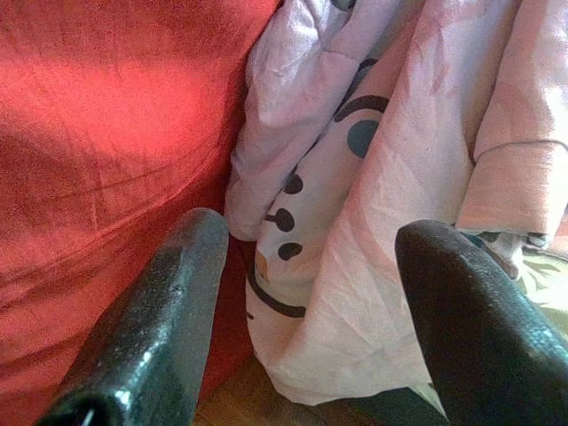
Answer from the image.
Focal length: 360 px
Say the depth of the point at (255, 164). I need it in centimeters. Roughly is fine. 27 cm.
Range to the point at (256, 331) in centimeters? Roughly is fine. 30 cm.
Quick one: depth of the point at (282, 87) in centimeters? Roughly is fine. 23 cm.
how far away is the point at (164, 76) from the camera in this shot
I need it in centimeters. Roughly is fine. 14 cm.
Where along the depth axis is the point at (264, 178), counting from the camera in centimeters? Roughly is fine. 27 cm.
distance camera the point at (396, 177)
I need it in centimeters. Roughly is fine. 19 cm.
